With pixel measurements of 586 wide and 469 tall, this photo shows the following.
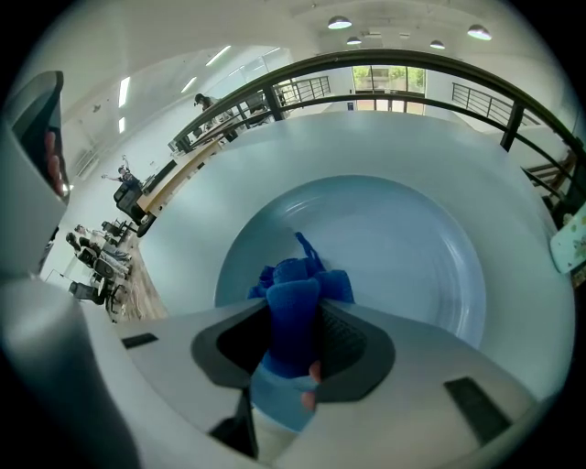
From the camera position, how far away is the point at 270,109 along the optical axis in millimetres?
713

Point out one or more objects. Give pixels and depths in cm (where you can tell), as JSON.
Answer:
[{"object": "plate", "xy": [403, 248], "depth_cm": 11.5}, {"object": "dark railing", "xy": [412, 65]}, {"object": "cloth", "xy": [302, 276], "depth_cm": 10.2}]

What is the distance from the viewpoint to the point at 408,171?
0.175 m

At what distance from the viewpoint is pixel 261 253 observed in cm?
15.5

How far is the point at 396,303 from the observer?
9.5 centimetres

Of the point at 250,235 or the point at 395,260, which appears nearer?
the point at 395,260

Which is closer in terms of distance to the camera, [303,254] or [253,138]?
[303,254]

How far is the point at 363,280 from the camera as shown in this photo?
115 mm

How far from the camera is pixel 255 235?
0.525 feet

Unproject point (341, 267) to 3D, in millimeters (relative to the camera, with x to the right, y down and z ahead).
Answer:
(47, 38, 128)

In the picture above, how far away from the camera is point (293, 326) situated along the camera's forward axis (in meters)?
0.082

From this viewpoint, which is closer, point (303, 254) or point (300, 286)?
point (300, 286)

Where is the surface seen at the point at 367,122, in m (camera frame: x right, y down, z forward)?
(0.222, -0.320, 0.323)

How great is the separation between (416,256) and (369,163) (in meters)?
0.175

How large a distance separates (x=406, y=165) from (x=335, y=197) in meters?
0.159

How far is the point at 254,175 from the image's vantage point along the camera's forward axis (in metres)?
0.295

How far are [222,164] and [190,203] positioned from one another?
188mm

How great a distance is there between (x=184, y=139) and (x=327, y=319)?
207.4 centimetres
